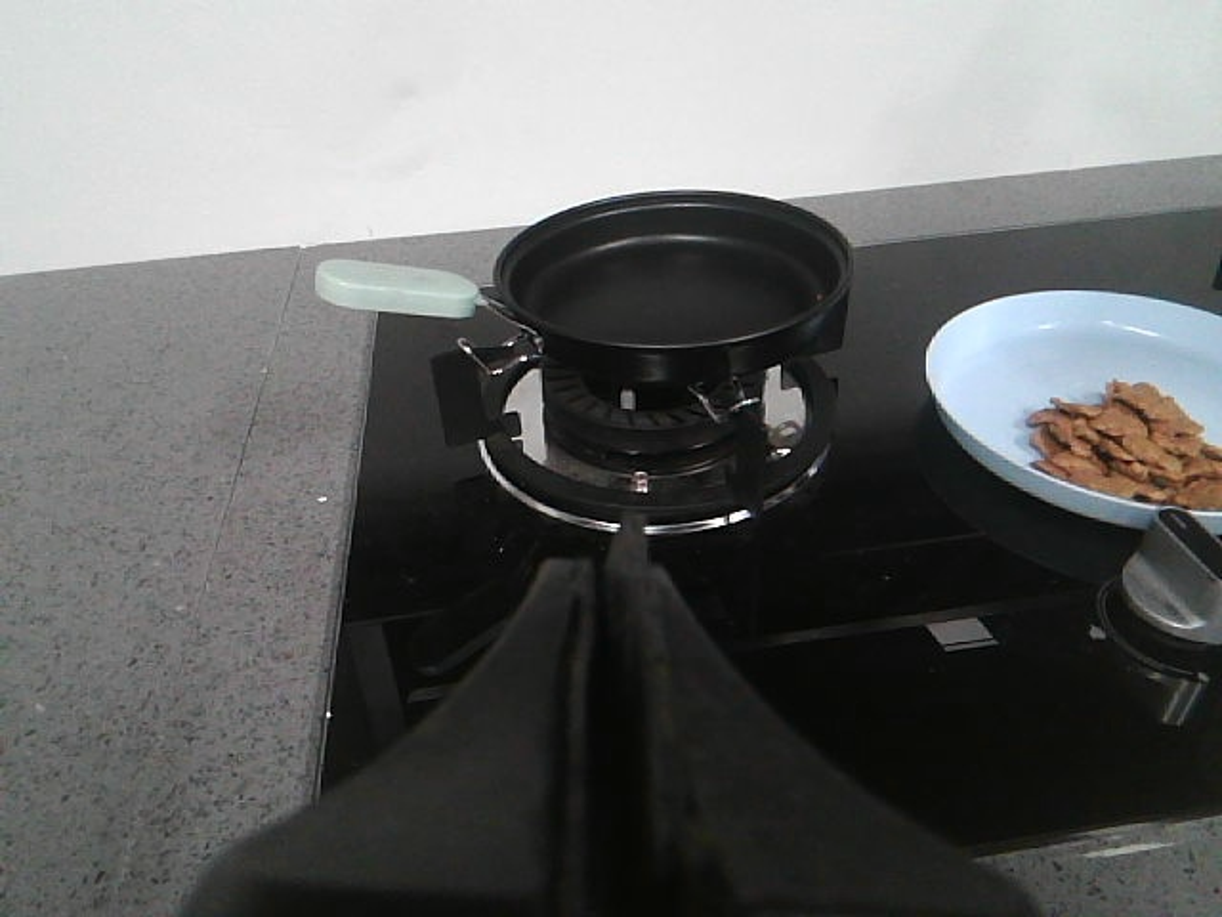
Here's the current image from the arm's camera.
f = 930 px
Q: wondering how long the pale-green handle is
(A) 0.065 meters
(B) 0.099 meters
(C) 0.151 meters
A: (A)
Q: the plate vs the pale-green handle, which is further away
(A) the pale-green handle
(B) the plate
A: (B)
